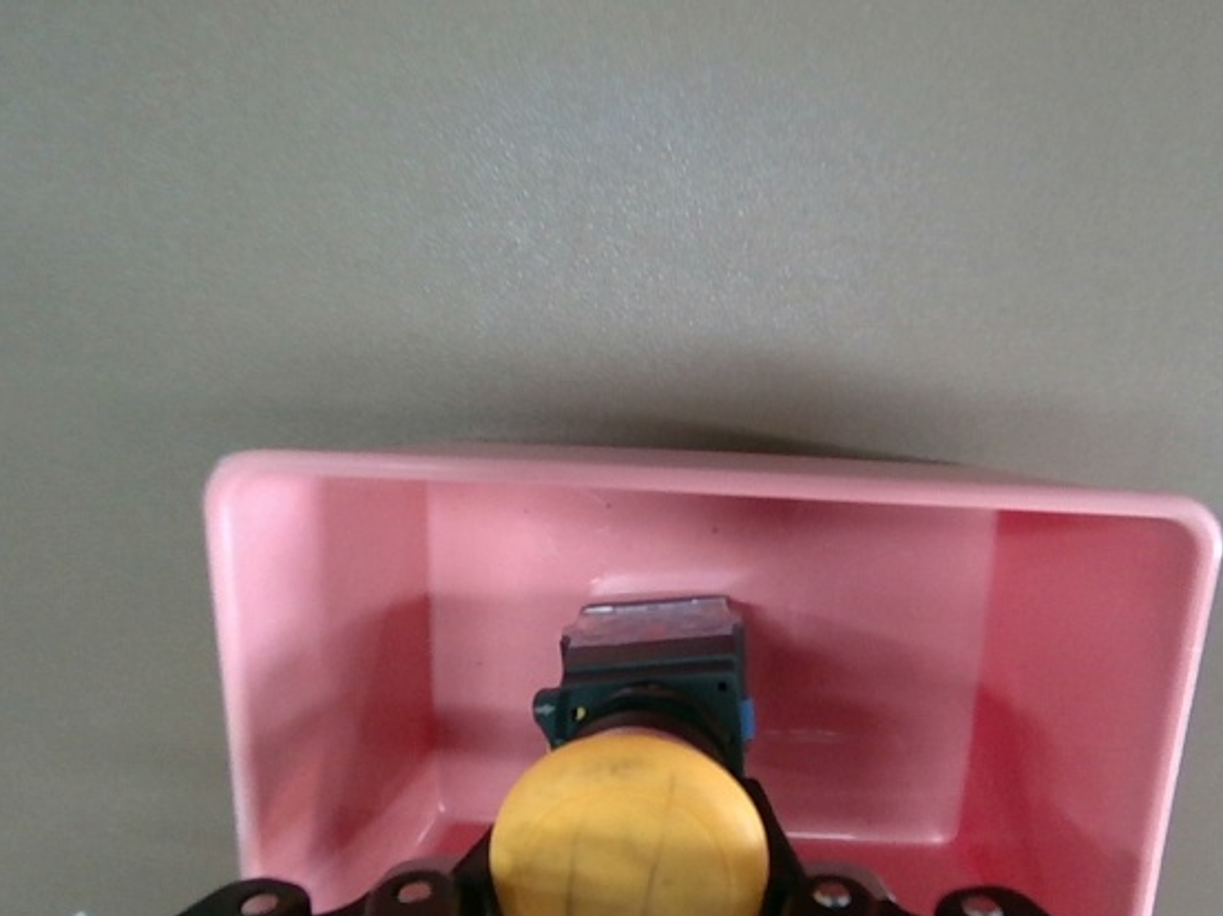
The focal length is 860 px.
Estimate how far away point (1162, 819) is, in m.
0.130
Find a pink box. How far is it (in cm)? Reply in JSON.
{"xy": [978, 640], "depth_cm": 19.7}
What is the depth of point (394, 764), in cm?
18.1
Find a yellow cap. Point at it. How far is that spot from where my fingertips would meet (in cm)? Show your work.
Where the fingertips would meet: at (650, 828), depth: about 16.4 cm
Yellow cap: at (629, 857), depth: about 11.5 cm
Forward = object depth - fingertip depth = 11.5 - 16.4 = -4.9 cm
Right of the fingertips: about 0.0 cm
Down from the fingertips: about -1.4 cm
Total distance = sqrt(forward^2 + right^2 + down^2) = sqrt((-4.9)^2 + 0.0^2 + (-1.4)^2) = 5.1 cm
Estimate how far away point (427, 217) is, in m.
0.180
